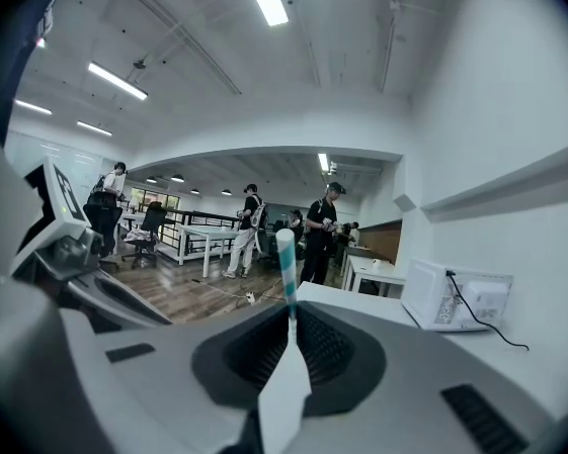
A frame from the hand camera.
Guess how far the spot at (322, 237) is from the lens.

About 1.96 m

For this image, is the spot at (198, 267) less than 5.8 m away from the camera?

Yes

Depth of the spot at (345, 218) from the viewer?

About 5.37 m

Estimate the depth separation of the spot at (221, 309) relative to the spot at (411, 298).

About 1.01 m

